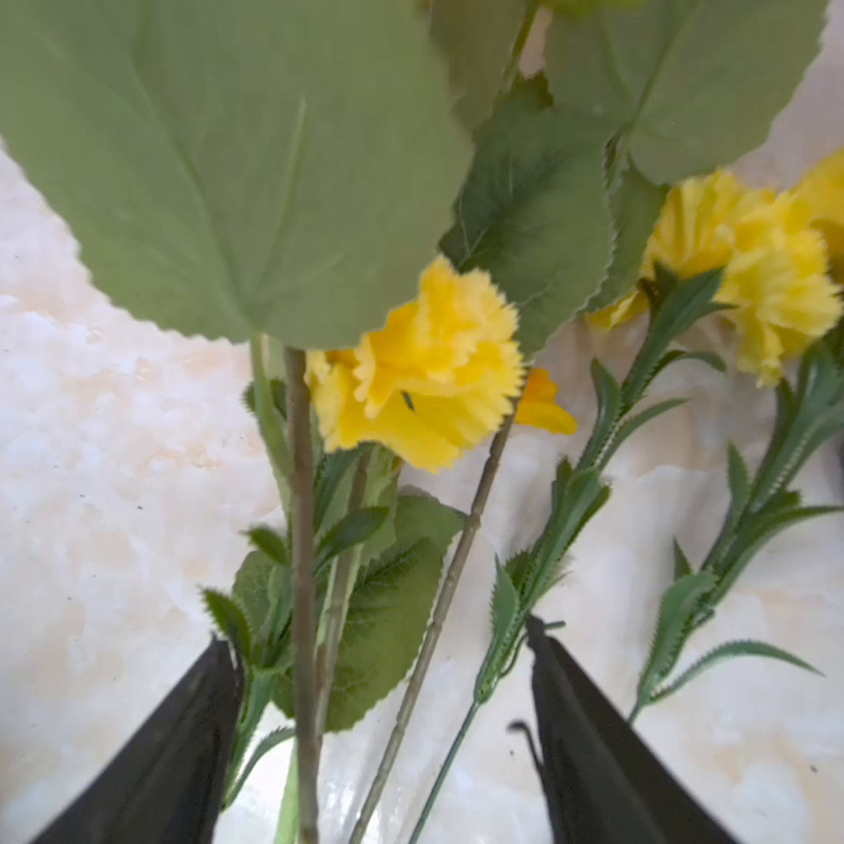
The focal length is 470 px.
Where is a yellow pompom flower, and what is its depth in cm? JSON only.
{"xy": [733, 226], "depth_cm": 13.5}
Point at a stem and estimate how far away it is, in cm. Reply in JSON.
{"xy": [400, 733], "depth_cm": 18.1}
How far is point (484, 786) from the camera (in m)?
0.18
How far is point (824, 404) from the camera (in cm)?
14.7
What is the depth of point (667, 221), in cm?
14.7
